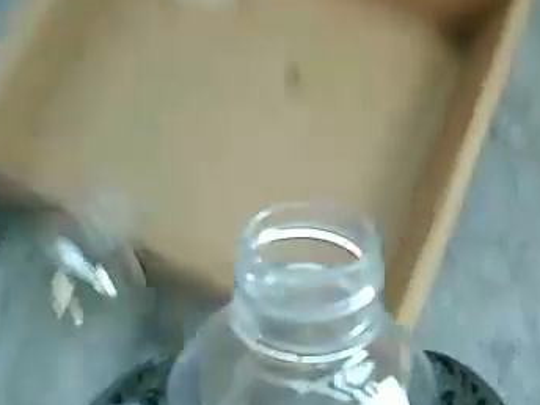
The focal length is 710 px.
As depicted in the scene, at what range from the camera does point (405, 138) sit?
0.933 ft

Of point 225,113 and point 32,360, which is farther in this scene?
point 225,113

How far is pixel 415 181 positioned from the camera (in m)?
0.279

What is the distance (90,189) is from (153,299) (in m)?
0.046

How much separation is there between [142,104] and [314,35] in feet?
0.250

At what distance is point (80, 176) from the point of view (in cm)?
26.4

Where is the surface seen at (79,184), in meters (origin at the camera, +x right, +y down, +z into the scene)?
(-0.068, -0.006, 0.263)

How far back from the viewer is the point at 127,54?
0.920ft

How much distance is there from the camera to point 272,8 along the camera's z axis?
11.60 inches

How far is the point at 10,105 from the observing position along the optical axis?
0.240 meters

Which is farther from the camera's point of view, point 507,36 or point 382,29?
point 382,29

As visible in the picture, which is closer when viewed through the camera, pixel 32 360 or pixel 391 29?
pixel 32 360

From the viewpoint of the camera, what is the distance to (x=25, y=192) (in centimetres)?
23.2

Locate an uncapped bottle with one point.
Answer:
[306,286]

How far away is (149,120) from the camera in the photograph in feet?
0.897

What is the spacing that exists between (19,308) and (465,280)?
16.3 cm

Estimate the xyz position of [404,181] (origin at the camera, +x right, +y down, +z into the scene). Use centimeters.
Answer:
(5.3, -0.9, 27.8)

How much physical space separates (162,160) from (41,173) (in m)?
0.042
